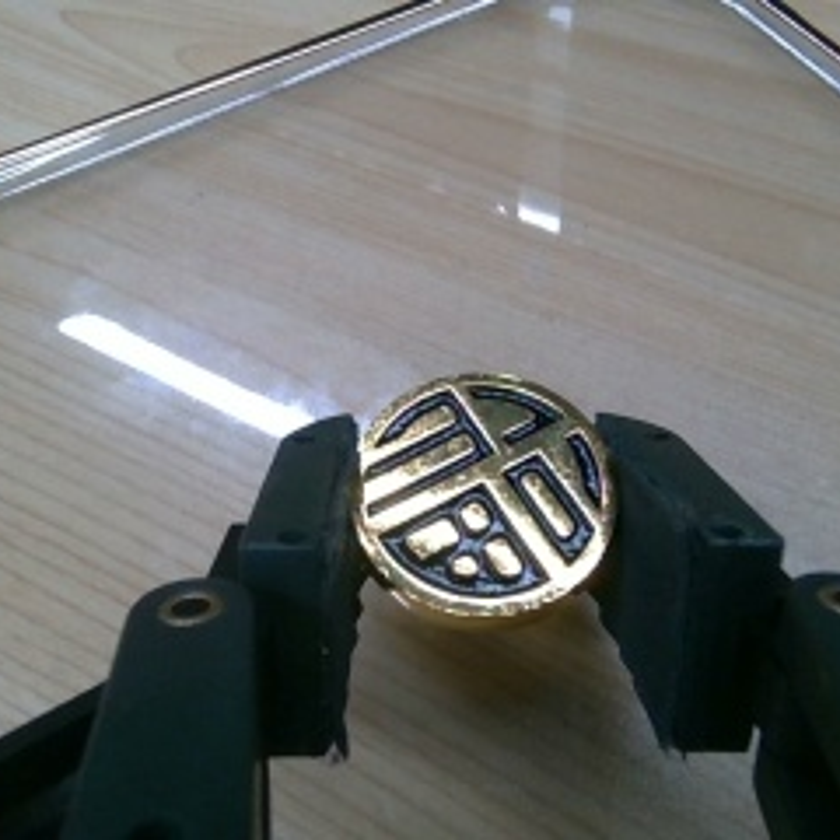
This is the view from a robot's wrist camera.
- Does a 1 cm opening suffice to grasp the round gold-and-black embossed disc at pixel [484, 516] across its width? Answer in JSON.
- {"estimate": false}
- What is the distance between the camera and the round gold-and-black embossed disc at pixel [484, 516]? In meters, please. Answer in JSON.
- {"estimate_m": 0.078}
